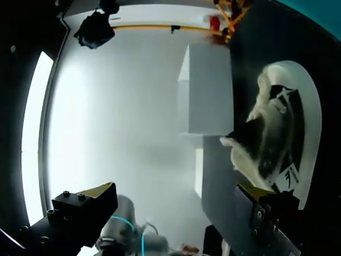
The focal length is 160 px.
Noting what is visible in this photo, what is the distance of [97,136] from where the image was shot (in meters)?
1.636

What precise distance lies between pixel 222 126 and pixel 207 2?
2.131 m

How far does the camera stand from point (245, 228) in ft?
1.053

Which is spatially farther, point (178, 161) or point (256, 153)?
point (178, 161)

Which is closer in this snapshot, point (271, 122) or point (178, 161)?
point (271, 122)

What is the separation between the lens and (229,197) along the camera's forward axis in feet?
1.493

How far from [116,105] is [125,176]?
76.6cm

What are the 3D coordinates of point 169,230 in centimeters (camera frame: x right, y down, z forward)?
(-1.5, 111.7, 150.6)

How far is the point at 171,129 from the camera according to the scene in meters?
1.690

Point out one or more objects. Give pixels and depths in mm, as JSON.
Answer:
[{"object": "shoe", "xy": [279, 131], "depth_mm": 165}]

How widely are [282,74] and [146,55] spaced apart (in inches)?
73.75

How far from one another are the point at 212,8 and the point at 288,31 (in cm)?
210.8

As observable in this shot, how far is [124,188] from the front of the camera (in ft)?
5.135

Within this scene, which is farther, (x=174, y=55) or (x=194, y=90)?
(x=174, y=55)

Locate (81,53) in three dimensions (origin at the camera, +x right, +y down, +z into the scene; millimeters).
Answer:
(-1231, -1020, 1809)

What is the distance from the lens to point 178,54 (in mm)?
1834

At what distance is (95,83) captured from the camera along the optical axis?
5.670ft

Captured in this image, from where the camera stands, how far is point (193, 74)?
461 mm
